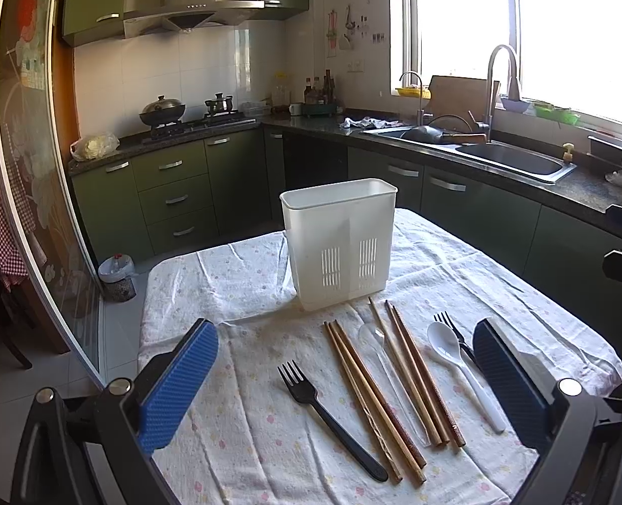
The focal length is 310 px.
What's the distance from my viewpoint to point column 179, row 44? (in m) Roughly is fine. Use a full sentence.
The camera is separated from point column 179, row 44 by 1.7 m.
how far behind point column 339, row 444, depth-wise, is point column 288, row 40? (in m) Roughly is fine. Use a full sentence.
The depth of point column 288, row 40 minus the depth of point column 339, row 444 comes out to 1.8 m.
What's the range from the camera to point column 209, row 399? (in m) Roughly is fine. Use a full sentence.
By my estimate, point column 209, row 399 is 0.3 m from the camera.
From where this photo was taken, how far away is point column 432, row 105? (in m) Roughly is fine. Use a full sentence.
The photo places point column 432, row 105 at a depth of 1.3 m.
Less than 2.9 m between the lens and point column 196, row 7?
Yes.
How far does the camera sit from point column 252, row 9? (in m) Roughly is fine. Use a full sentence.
Looking through the camera, point column 252, row 9 is about 1.5 m away.
